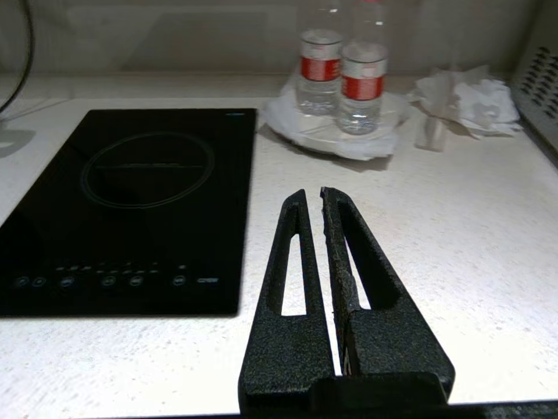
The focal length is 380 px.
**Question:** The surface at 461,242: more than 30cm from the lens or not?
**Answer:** yes

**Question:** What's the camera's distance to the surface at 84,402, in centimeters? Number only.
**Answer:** 33.1

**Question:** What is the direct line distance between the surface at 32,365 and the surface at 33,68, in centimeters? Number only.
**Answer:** 60.6

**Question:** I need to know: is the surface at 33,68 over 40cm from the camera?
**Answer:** yes

